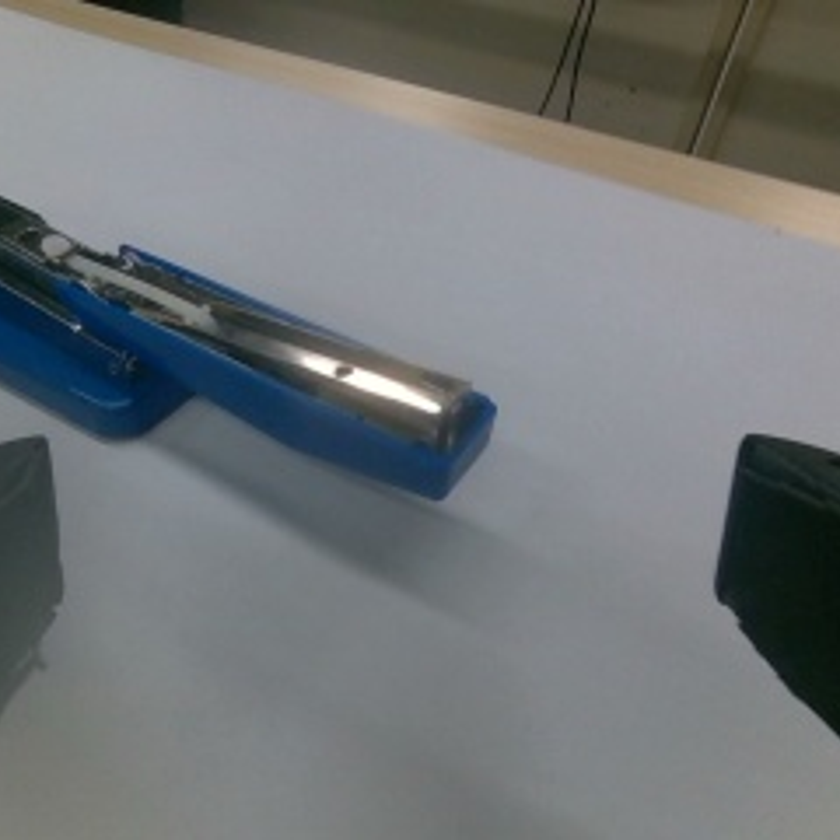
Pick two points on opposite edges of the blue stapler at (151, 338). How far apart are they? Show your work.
Physical size ≈ 4.6 cm
Opposite edges: (109, 436), (181, 272)
Size in the image = √((181 − 109)² + (436 − 272)²) = 179 px
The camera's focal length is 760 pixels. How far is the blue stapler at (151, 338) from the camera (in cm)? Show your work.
Depth = focal length × physical size ÷ size in the image = 760 × 4.6 ÷ 179 = 19.5 cm
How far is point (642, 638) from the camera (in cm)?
15.8
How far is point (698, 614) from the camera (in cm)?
16.3
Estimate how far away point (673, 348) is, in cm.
23.3
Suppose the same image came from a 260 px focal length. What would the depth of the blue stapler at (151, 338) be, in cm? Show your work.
Depth = focal length × physical size ÷ size in the image = 260 × 4.6 ÷ 179 = 6.7 cm
